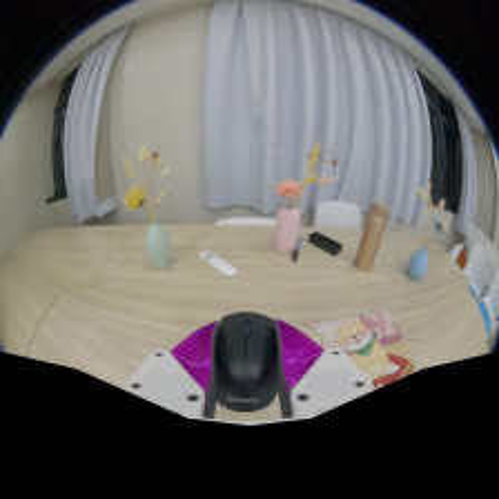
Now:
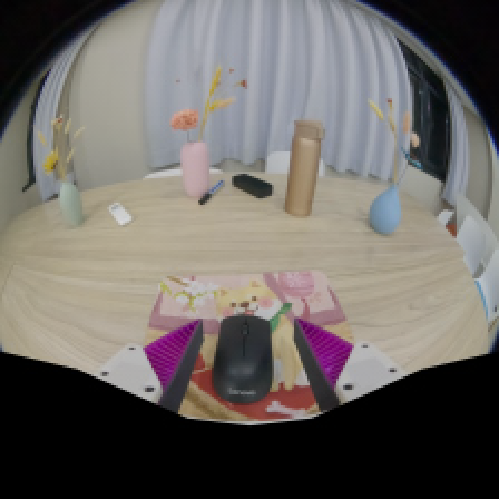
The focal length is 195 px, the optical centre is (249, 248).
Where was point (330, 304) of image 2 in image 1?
[394, 330]
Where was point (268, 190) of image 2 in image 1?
[339, 249]
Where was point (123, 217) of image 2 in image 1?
[227, 268]
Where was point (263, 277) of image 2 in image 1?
[359, 318]
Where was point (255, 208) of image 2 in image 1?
[335, 265]
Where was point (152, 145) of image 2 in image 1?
[210, 187]
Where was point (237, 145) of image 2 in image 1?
hidden
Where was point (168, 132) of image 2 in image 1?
[226, 176]
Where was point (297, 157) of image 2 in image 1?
[370, 230]
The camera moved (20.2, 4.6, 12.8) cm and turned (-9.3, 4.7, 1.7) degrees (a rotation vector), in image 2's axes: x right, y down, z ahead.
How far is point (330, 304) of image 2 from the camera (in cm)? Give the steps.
Same point in image 1: (394, 330)
Lens distortion: too large to triangulate
Depth by eye: about 25.2 cm
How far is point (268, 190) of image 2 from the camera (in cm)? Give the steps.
Same point in image 1: (339, 249)
Lens distortion: too large to triangulate
Depth by eye: about 49.1 cm
